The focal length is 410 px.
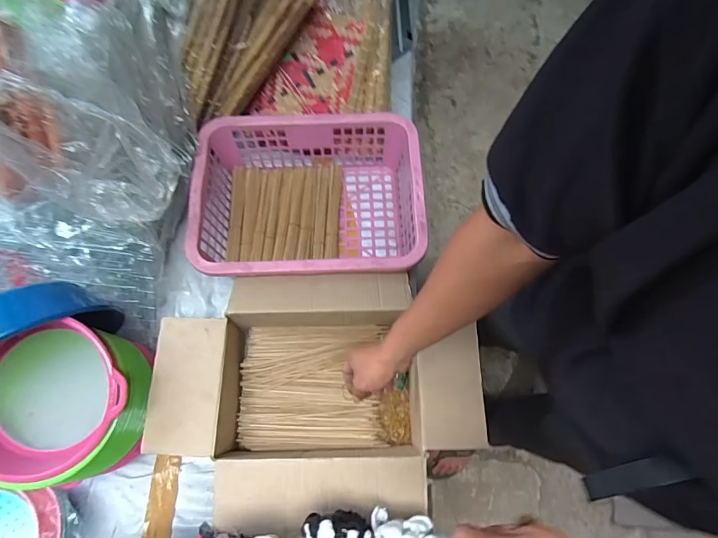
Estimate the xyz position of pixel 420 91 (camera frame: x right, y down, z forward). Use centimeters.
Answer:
(22.3, -64.3, 148.7)

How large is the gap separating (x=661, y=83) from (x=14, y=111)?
694 mm

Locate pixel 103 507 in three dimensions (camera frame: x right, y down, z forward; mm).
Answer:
(-416, 388, 653)

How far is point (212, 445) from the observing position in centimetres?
57.3

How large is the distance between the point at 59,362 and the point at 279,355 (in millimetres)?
328

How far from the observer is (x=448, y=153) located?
4.546ft

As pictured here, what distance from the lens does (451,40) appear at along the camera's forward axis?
60.44 inches

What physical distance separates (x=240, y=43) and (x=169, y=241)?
0.38m

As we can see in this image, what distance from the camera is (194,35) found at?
25.30 inches

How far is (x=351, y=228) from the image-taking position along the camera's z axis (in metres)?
0.84

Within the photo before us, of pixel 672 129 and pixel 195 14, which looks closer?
pixel 672 129

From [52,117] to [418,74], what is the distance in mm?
1245

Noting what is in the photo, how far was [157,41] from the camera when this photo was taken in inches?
24.50

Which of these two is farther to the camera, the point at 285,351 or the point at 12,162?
the point at 285,351

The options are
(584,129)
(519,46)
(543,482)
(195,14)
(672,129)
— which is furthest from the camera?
(519,46)

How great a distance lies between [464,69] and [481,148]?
0.37 metres

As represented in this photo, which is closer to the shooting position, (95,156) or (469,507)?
(95,156)

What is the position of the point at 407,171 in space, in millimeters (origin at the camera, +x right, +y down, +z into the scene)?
(99, -198, 835)

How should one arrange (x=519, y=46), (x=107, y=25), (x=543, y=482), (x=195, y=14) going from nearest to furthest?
(x=107, y=25) → (x=195, y=14) → (x=543, y=482) → (x=519, y=46)

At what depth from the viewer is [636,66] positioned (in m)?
0.19

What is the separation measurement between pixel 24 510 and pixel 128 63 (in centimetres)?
67.3

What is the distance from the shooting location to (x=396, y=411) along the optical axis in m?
0.72

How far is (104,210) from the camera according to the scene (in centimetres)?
55.5
